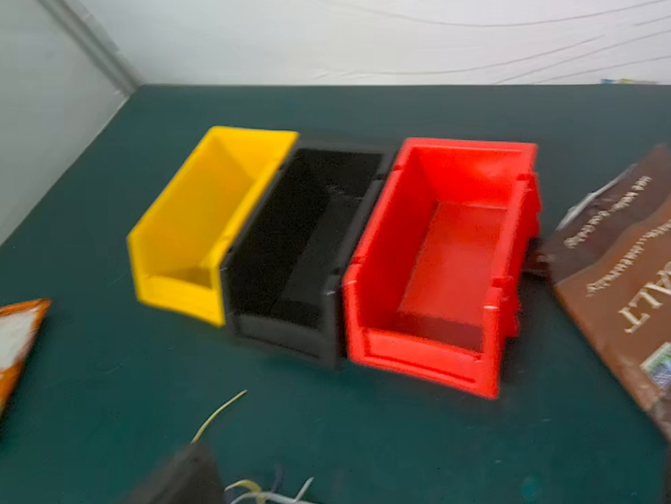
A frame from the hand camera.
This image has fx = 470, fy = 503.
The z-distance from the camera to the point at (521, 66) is 20.6 in.
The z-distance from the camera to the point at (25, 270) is 27.8 in.
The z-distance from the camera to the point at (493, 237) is 16.4 in.
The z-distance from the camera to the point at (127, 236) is 26.1 in.
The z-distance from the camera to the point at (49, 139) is 32.3 in.
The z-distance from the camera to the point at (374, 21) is 23.1 in.
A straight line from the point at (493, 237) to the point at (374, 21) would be 13.0 in long.
